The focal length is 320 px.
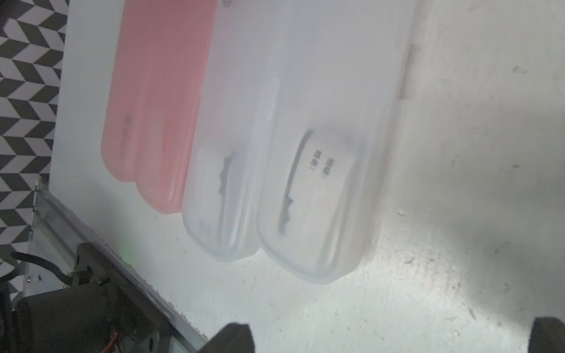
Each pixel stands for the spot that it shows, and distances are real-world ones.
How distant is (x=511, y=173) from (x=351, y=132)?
0.258 ft

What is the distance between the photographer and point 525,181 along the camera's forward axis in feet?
0.37

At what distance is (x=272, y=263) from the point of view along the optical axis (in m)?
0.22

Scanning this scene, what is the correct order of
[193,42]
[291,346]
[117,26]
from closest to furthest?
[291,346], [193,42], [117,26]

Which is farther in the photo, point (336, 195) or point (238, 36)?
point (238, 36)

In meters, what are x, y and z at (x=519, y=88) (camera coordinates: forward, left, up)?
(0.113, -0.098, 0.034)

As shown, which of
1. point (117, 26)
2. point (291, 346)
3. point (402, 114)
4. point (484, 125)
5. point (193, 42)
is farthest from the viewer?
point (117, 26)

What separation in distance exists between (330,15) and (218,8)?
0.10m

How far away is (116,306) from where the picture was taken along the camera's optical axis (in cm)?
34.7

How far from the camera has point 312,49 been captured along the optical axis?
0.18 m

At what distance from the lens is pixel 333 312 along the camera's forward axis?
0.18m

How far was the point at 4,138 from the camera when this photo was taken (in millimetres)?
572

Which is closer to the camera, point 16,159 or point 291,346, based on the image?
point 291,346

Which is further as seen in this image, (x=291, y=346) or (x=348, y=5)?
(x=291, y=346)

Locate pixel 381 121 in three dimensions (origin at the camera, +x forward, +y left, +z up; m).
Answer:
(0.153, -0.050, 0.026)

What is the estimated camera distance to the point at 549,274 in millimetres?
109

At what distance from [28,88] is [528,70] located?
0.65 m

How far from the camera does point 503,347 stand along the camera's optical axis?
0.12 m

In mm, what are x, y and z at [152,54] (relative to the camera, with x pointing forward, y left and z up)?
(299, 107, 98)

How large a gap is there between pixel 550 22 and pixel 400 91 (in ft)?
0.23

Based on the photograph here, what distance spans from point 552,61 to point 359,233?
4.53 inches

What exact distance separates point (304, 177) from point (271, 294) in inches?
3.03

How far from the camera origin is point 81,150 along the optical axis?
0.45 m
